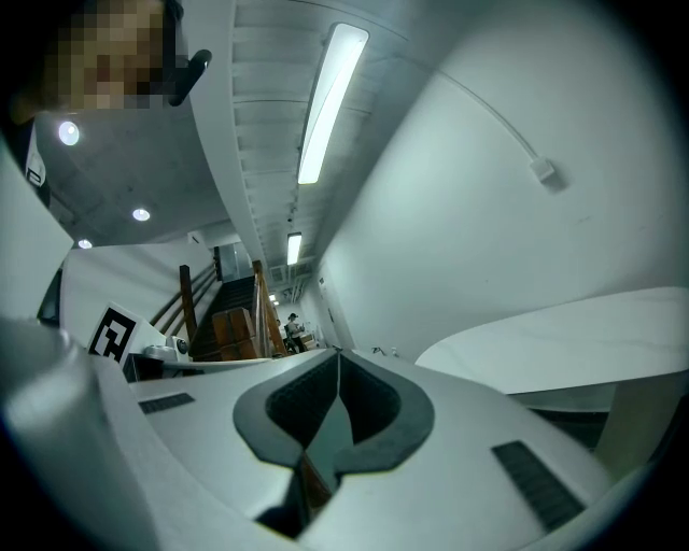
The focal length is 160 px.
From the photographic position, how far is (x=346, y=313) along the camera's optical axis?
2931 mm

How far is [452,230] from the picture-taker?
857mm

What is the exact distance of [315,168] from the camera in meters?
1.181

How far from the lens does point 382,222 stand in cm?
143.9

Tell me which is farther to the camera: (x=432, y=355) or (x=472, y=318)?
(x=472, y=318)

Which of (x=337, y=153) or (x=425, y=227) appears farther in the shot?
(x=337, y=153)

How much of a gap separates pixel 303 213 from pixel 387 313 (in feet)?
6.021

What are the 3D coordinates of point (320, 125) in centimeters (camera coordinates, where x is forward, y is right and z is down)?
(82.9, -15.4, -94.1)

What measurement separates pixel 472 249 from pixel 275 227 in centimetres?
249.3

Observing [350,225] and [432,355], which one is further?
[350,225]

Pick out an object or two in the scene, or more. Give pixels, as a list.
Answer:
- curved white table (572,343)

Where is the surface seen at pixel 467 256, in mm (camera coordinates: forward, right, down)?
(809, 716, -88)

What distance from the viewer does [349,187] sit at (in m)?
1.773

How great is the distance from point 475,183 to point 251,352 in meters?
1.370

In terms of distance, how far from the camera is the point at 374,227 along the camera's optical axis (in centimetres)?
157.2

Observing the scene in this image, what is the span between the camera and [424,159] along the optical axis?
33.95 inches

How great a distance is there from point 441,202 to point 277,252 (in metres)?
3.101

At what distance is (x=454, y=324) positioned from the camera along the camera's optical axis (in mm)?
980
